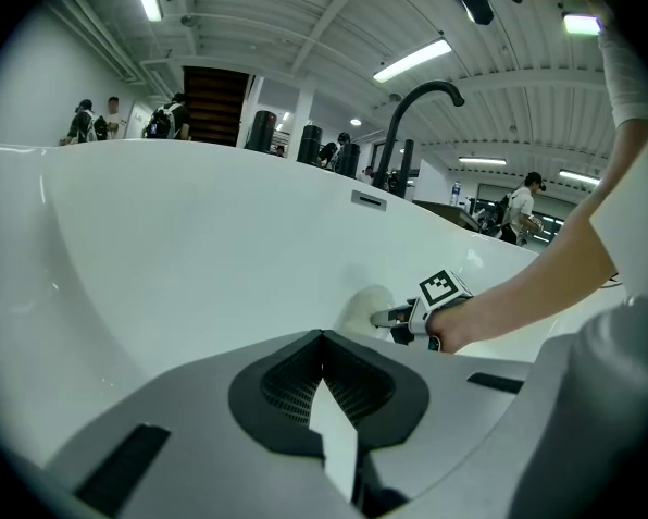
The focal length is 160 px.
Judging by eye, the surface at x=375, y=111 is 261.6 centimeters from the camera.
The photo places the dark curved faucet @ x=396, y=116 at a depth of 32.1 centimeters.
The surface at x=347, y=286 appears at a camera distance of 36.9 centimeters.
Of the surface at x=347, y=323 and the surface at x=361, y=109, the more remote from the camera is the surface at x=361, y=109.
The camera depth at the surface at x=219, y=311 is 25.9 centimeters.
